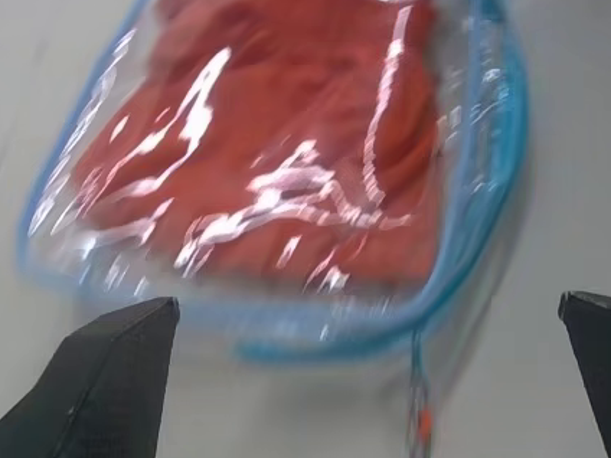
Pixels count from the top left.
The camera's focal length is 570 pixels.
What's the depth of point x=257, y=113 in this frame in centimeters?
26.2

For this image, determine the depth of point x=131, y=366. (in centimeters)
7.7

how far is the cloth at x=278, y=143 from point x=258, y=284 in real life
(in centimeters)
6.4

